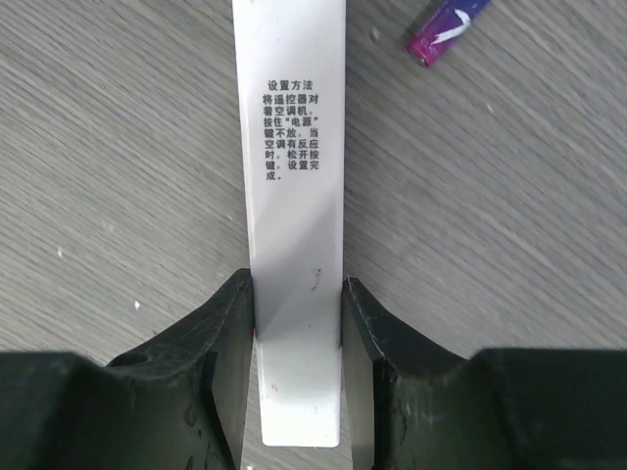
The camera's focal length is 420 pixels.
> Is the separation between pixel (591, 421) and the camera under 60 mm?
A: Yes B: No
A: Yes
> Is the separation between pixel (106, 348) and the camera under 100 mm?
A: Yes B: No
B: No
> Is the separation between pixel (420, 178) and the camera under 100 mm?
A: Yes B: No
B: No
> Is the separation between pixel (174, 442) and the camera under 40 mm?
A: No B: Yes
A: No
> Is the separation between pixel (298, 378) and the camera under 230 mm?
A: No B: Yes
B: Yes
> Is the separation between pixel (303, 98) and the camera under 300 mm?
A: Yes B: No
A: Yes
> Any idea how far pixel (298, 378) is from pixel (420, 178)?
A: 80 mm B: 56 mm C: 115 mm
A: 80 mm
